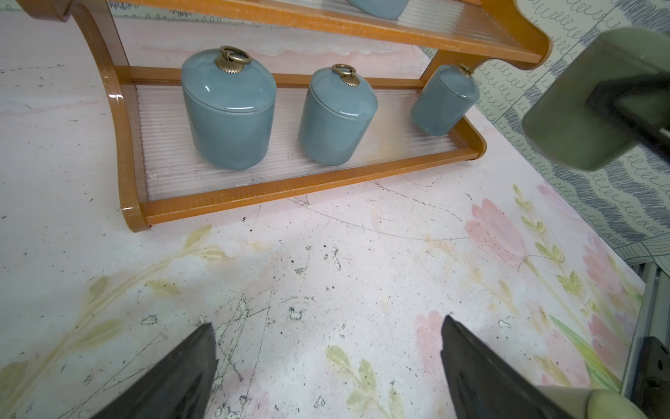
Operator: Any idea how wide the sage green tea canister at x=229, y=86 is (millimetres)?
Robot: About 73 millimetres.
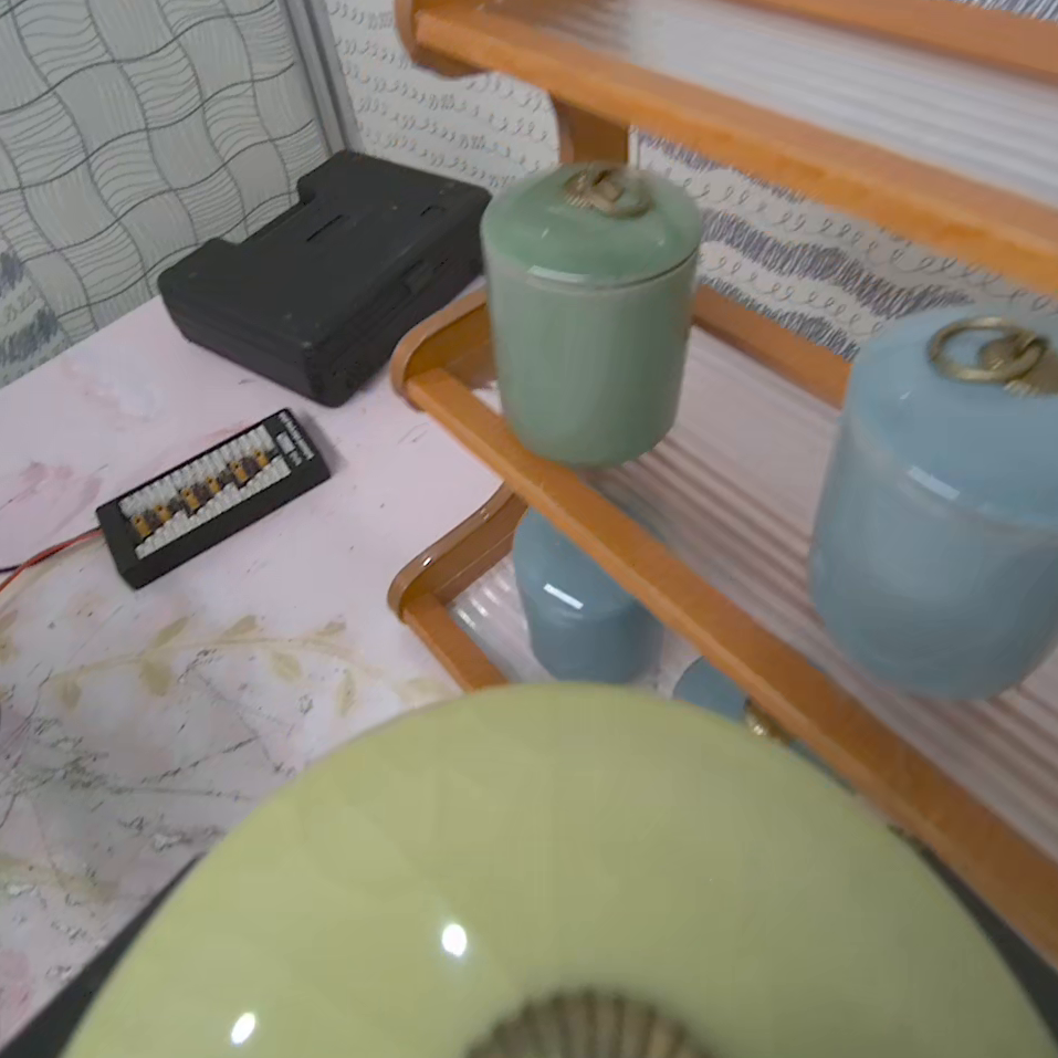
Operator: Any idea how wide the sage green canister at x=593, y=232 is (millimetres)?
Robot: About 73 millimetres.
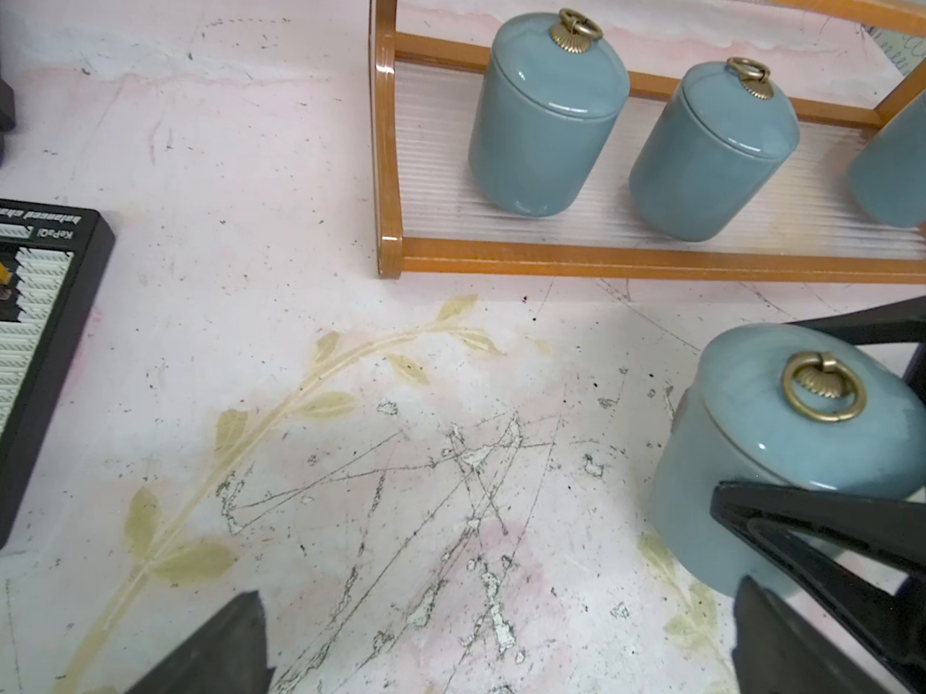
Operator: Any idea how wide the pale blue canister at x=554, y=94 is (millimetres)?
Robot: About 70 millimetres.
